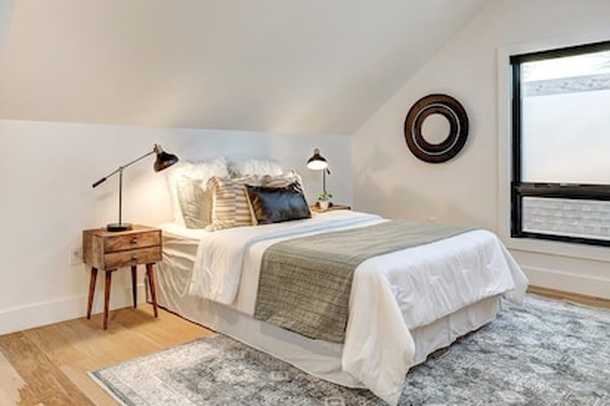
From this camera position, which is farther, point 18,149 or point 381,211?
point 381,211

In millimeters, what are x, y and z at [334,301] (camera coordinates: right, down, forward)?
(131, 475, 2306)

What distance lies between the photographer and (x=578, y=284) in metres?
4.11

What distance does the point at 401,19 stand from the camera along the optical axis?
3882mm

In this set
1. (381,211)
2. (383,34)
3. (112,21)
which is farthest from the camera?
(381,211)

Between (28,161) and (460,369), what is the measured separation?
292 centimetres

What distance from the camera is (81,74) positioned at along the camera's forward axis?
8.97ft

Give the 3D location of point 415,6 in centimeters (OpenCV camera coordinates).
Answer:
(92, -166, 381)

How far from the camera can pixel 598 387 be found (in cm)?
250

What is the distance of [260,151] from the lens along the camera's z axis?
439 centimetres

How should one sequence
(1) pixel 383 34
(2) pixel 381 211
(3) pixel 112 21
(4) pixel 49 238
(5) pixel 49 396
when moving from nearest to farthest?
(5) pixel 49 396, (3) pixel 112 21, (4) pixel 49 238, (1) pixel 383 34, (2) pixel 381 211

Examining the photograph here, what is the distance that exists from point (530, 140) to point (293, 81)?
222 cm

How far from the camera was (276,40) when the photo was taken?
335 cm

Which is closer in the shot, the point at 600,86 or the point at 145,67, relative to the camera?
the point at 145,67

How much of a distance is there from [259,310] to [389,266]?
773 mm

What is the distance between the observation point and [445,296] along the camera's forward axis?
8.66 feet

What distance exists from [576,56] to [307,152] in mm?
2527

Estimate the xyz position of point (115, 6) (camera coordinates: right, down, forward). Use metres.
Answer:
(-1.11, -1.15, 2.46)

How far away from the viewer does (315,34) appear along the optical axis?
3.51 m

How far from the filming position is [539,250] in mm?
4288

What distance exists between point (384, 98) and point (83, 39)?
10.8 ft

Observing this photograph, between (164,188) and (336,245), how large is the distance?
1666 millimetres

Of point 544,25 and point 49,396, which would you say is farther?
point 544,25
